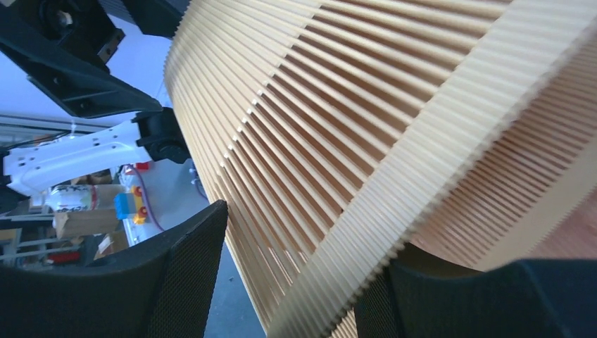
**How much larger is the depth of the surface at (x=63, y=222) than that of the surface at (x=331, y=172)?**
297.3 cm.

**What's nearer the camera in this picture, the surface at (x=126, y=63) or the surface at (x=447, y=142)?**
The surface at (x=447, y=142).

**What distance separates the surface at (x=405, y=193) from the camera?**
8.3 cm.

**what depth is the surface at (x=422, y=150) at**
8.2 cm.

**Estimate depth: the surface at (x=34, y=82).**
23.3 cm.

